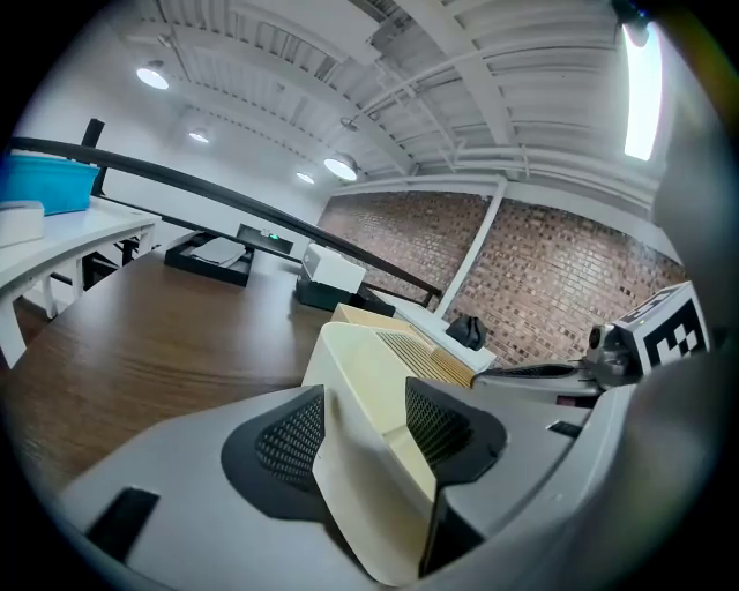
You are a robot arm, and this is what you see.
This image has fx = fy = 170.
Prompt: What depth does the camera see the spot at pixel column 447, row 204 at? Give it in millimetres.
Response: The camera is 2285 millimetres from the spot at pixel column 447, row 204.

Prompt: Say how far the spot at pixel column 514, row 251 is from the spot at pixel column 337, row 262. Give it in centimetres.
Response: About 195.9 centimetres, straight-line.

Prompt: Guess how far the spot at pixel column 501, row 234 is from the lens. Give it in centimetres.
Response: About 163.5 centimetres from the camera.

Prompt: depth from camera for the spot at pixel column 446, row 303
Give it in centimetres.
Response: Depth: 192.3 centimetres.

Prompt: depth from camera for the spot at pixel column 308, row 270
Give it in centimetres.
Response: Close to 49.9 centimetres.

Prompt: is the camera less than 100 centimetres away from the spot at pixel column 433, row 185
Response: No.

